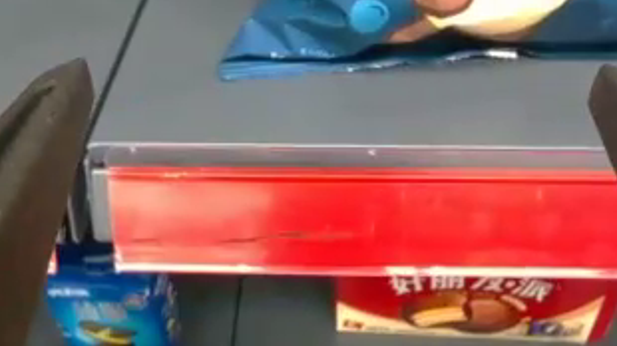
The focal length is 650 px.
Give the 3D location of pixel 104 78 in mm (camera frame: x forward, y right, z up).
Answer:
(268, -85, 40)

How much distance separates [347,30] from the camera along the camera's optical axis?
0.810 feet

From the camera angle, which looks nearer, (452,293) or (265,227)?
(265,227)

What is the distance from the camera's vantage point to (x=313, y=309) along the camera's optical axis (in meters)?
0.675

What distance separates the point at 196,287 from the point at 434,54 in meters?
0.481

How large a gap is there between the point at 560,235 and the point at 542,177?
0.023 metres

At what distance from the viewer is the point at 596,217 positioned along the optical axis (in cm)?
23.3

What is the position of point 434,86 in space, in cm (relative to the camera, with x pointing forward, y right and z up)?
(25.9, 5.1, 3.5)

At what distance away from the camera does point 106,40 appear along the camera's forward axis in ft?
0.946

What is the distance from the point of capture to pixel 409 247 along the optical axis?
242 millimetres

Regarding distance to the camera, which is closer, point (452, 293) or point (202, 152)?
point (202, 152)

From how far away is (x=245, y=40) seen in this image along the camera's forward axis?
0.894ft

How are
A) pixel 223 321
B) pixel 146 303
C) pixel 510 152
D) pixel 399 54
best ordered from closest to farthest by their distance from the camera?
1. pixel 510 152
2. pixel 399 54
3. pixel 146 303
4. pixel 223 321

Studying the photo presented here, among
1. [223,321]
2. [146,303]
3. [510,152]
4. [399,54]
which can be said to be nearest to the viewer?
[510,152]

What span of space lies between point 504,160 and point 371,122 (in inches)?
1.96

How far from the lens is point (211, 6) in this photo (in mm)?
306

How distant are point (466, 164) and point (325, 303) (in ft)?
1.527

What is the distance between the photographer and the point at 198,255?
24.9cm

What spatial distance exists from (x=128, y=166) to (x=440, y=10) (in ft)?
0.424

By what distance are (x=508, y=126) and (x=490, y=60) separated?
0.140ft

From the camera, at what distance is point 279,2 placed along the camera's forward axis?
0.270 meters

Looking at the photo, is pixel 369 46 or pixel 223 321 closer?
pixel 369 46

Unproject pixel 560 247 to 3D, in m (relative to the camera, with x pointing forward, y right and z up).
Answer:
(0.238, 0.090, -0.026)
